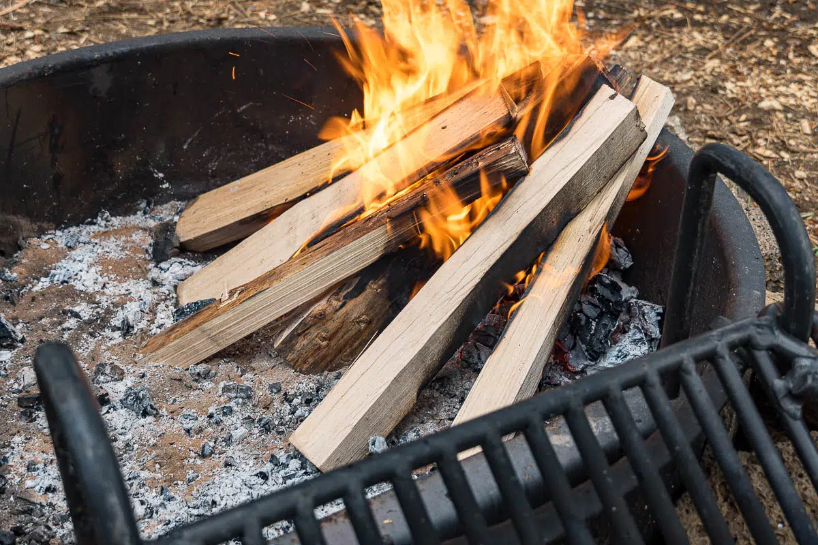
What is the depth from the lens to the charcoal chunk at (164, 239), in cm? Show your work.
Edges: (164, 221), (164, 261)
Physical size across the line of sight ≈ 3.9 cm
Apparent size = 261 − 221 = 40 px
Focal length ≈ 1620 px
Distance from the camera = focal length × physical size ÷ apparent size = 1620 × 3.9 ÷ 40 = 157.9 cm
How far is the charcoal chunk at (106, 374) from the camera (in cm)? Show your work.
Edges: (92, 373), (124, 373)
Physical size across the line of sight ≈ 2.8 cm
Apparent size = 124 − 92 = 32 px
Distance from the camera = focal length × physical size ÷ apparent size = 1620 × 2.8 ÷ 32 = 141.8 cm
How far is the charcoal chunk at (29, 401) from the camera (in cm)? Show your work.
Edges: (17, 402), (41, 399)
Physical size across the line of sight ≈ 2.1 cm
Apparent size = √((41 − 17)² + (402 − 399)²) = 24 px
Distance from the camera = focal length × physical size ÷ apparent size = 1620 × 2.1 ÷ 24 = 141.8 cm
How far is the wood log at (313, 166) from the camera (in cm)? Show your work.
Edges: (179, 217), (468, 94)
Physical size across the line of sight ≈ 30.6 cm
Apparent size = √((468 − 179)² + (217 − 94)²) = 314 px
Distance from the camera = focal length × physical size ÷ apparent size = 1620 × 30.6 ÷ 314 = 157.9 cm
